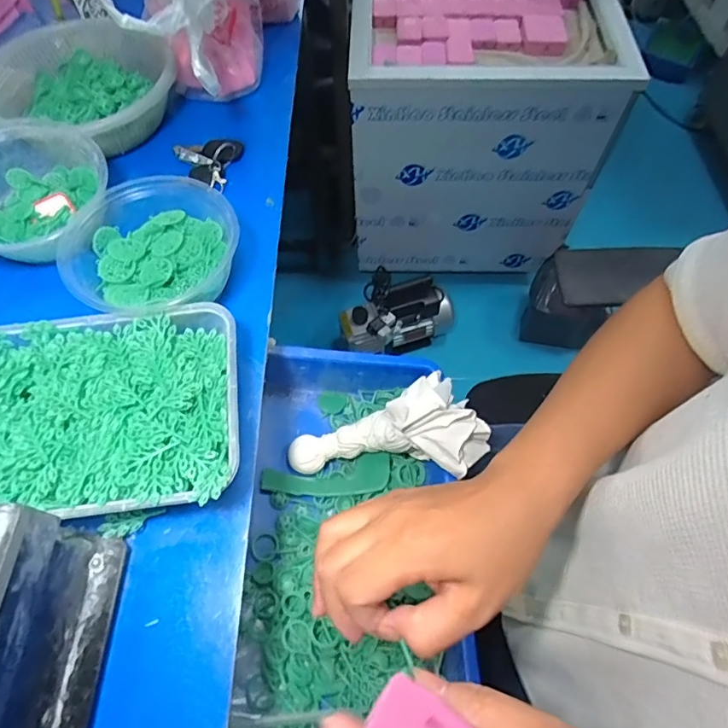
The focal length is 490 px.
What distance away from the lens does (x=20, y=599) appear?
247mm

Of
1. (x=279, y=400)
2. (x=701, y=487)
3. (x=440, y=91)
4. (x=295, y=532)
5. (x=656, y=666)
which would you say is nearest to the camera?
(x=701, y=487)

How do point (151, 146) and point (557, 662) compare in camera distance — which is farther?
point (151, 146)

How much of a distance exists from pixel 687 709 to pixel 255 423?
0.298 meters

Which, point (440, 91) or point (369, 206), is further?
point (369, 206)

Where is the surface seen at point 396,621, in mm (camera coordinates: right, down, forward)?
(16, 129, 251)

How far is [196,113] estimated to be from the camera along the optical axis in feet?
1.785

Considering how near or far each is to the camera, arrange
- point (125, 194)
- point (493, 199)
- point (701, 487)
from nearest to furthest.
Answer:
1. point (701, 487)
2. point (125, 194)
3. point (493, 199)

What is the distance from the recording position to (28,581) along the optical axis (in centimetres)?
25.2

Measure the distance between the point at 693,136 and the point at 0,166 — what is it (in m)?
1.882

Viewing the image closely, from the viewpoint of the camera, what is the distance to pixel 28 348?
0.371 m

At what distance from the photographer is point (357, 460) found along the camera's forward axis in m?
0.510

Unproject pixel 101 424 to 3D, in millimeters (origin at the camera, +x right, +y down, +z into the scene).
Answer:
(-174, 40, 332)

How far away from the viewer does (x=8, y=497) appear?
1.065ft

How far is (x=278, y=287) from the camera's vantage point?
1356 millimetres

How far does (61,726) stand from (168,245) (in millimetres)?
325

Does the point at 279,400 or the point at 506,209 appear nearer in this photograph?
the point at 279,400

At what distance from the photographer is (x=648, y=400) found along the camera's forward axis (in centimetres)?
32.3

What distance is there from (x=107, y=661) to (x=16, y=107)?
540mm

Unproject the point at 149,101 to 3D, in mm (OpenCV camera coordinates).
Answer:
(-212, -261, 484)

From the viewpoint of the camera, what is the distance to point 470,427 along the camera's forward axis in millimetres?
470

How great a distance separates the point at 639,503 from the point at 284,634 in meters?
0.312

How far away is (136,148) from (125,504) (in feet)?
1.246
